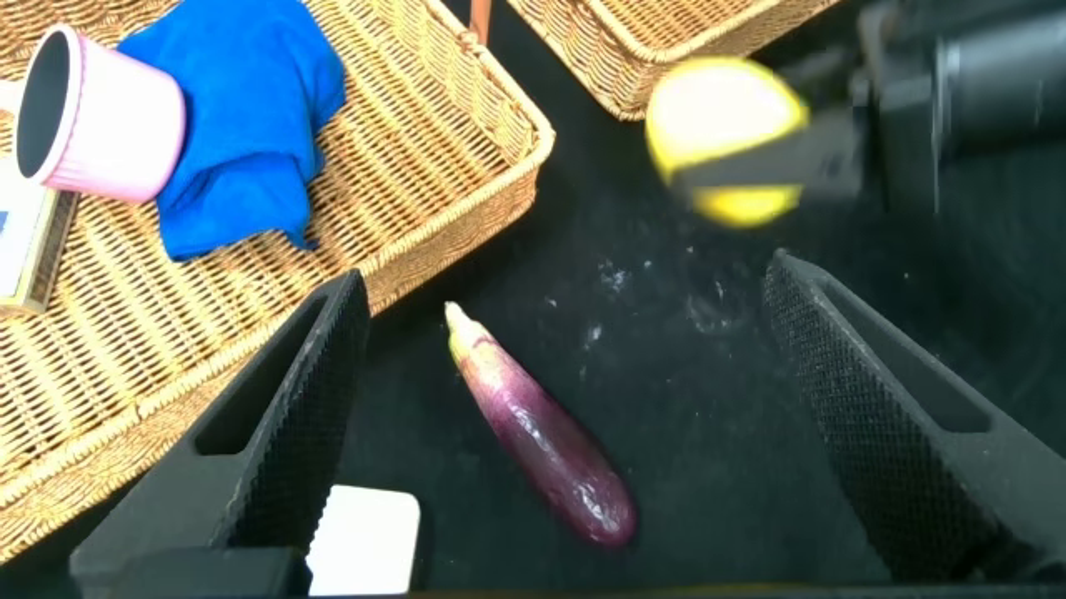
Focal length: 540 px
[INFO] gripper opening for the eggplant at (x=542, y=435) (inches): 1.5
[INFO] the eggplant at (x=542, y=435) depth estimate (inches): 11.8
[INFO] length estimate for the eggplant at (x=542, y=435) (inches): 6.7
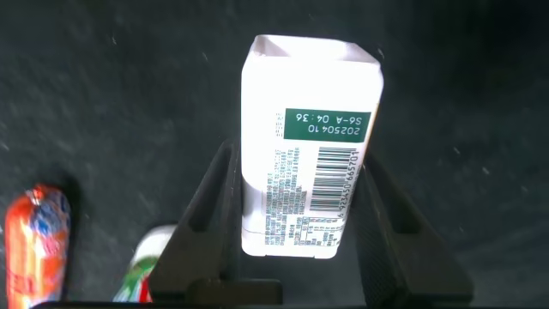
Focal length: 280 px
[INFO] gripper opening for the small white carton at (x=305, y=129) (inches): 1.7
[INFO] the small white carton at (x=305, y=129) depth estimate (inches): 3.7
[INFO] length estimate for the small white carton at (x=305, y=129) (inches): 3.6
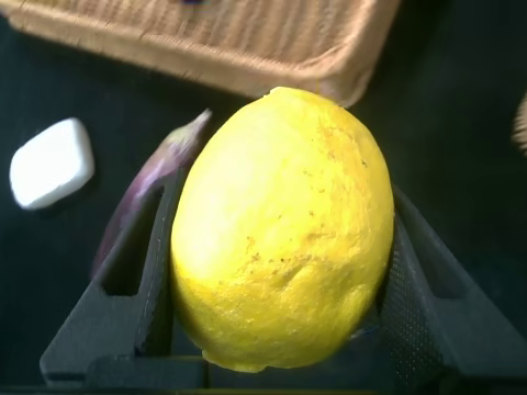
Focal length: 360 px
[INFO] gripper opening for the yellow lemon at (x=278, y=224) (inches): 2.5
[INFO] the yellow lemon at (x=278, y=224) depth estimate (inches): 3.6
